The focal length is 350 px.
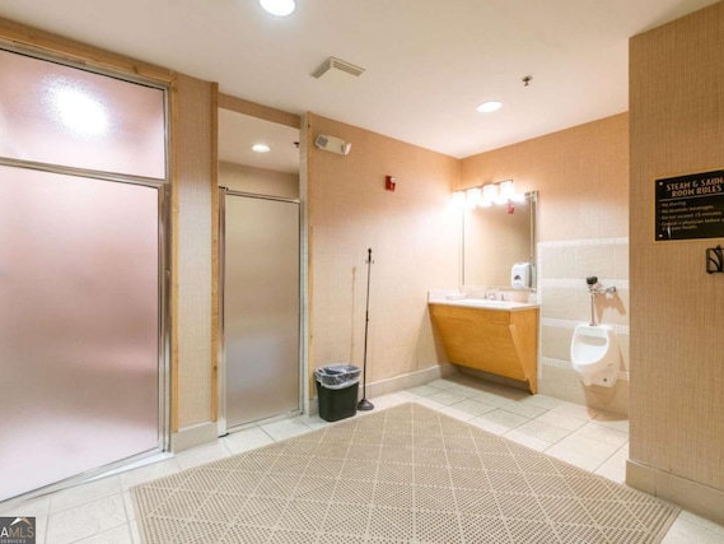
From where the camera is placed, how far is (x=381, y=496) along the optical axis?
199 cm

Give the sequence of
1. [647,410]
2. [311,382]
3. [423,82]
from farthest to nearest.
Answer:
[311,382] > [423,82] > [647,410]

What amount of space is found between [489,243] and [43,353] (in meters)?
3.98

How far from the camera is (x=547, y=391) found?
141 inches

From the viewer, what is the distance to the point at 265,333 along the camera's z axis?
116 inches

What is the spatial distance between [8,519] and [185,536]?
3.22 ft

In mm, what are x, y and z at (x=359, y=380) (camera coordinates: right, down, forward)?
(-25, 1004, 3255)

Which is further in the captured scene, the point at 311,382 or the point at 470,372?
the point at 470,372

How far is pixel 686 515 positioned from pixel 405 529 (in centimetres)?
149

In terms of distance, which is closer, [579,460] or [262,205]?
[579,460]

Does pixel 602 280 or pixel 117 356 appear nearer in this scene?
pixel 117 356

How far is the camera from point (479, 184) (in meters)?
4.18

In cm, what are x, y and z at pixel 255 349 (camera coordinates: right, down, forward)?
(-89, 64, 290)

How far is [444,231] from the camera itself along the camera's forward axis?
167 inches

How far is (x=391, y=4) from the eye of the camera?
1.82 metres

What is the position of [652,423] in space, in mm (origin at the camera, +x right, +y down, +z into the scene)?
(1656, 866, 2009)

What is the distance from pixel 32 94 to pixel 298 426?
9.19 ft

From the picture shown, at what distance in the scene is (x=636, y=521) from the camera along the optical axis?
1798 millimetres

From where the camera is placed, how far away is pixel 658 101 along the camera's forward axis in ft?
6.45

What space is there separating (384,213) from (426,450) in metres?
2.21

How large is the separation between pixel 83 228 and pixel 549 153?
3.98 metres

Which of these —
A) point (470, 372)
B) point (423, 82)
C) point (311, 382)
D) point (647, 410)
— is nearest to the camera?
point (647, 410)

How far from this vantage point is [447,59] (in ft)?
7.54
